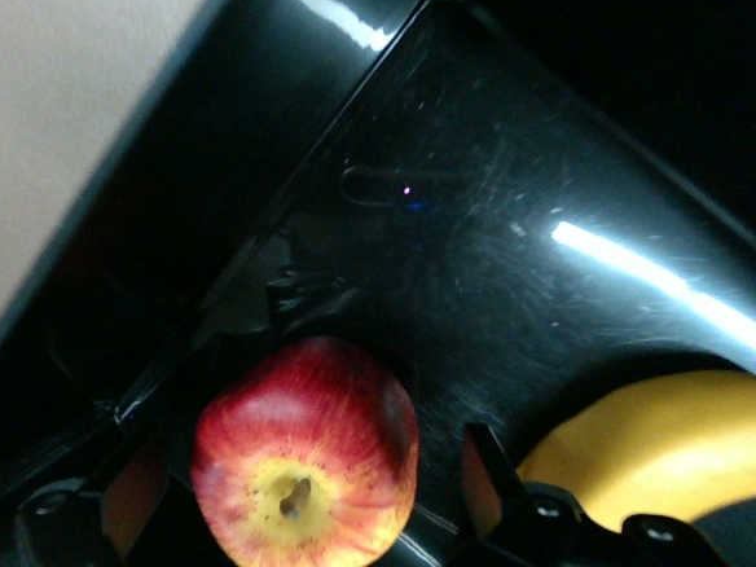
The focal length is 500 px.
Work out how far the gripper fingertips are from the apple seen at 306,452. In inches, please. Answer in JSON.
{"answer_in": 1.2}
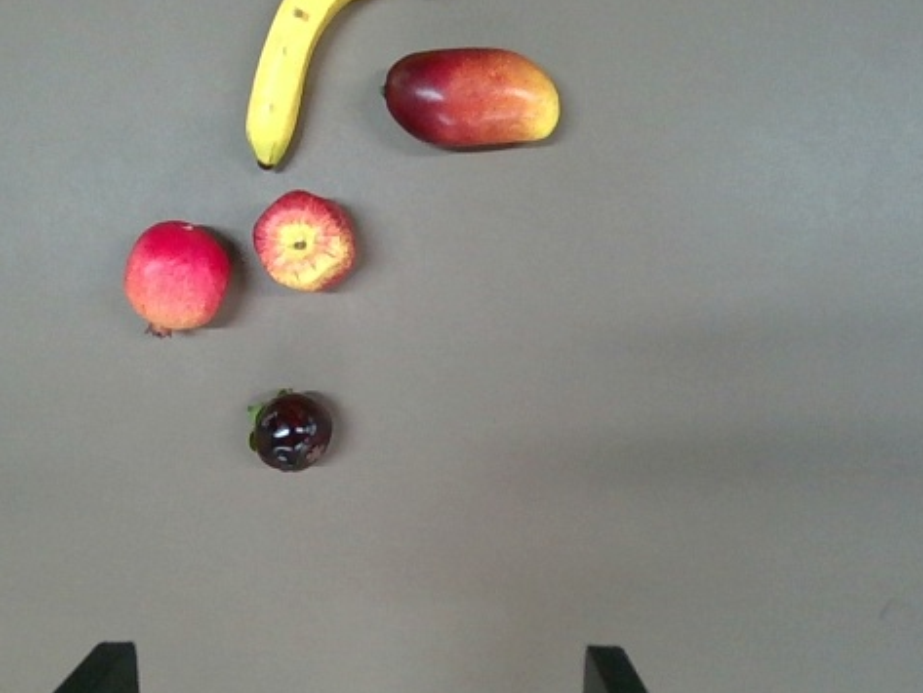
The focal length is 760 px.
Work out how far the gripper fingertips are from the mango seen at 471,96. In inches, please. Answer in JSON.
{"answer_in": 17.2}
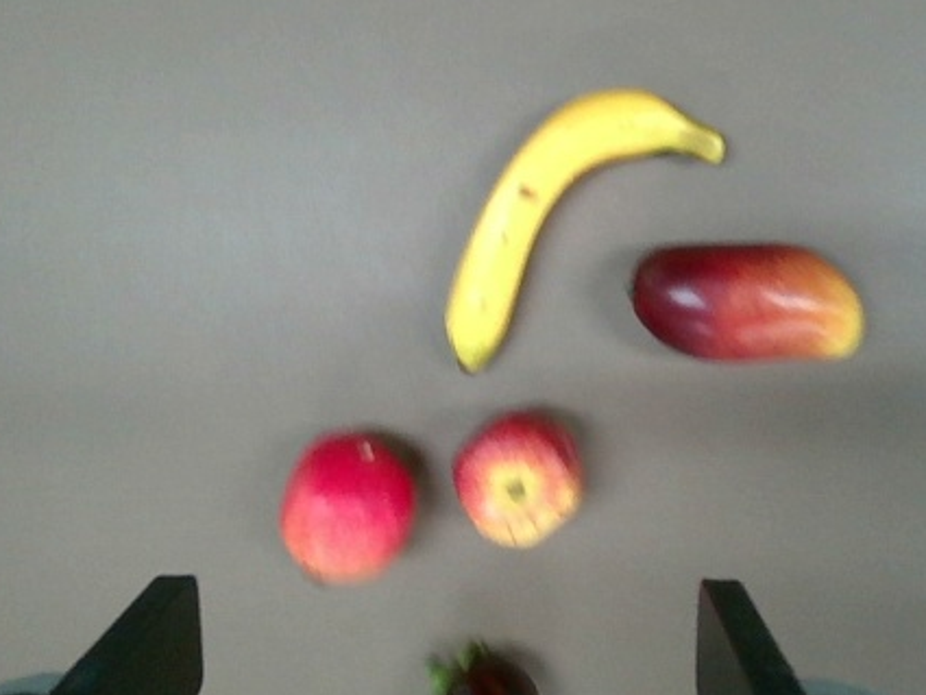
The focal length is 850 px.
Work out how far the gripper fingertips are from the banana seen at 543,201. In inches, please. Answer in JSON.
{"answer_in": 12.5}
